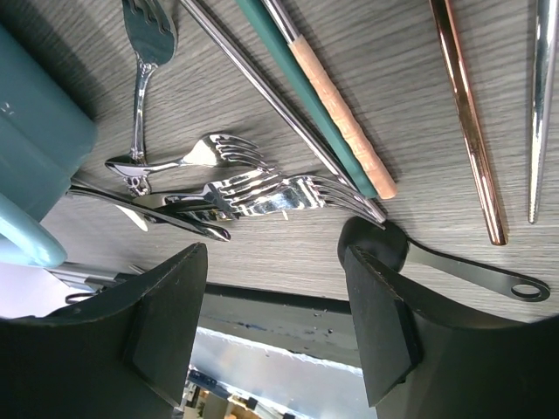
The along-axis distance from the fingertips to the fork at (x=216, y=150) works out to 6.7 cm.
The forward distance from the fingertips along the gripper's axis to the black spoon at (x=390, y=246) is 1.6 cm.
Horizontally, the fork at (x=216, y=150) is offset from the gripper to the left.
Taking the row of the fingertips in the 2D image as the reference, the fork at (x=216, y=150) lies above it.
